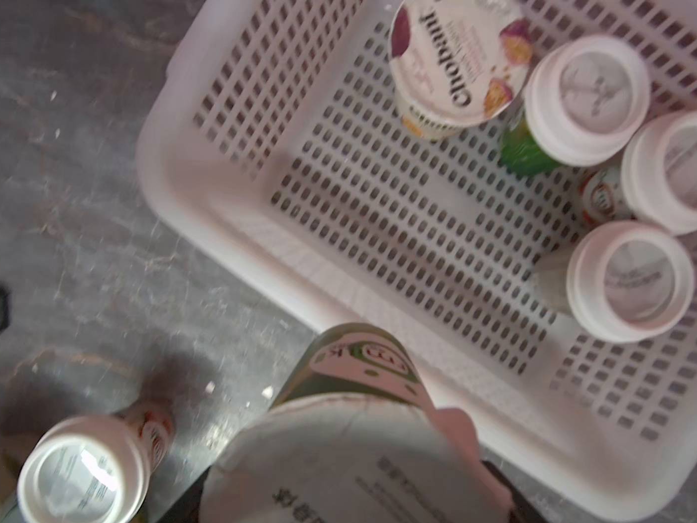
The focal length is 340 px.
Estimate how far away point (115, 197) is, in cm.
28.0
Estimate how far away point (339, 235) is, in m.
0.284
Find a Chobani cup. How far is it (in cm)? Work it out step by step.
Location: (458, 62)
Edge pixels: (390, 70), (529, 70)
Size in pixels = 529 - 390 = 139 px
Real size ~ 9.3 cm
Distance from the camera = focal length * real size / size in pixels = 340 * 9.3 / 139 = 22.7 cm
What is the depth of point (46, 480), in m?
0.210
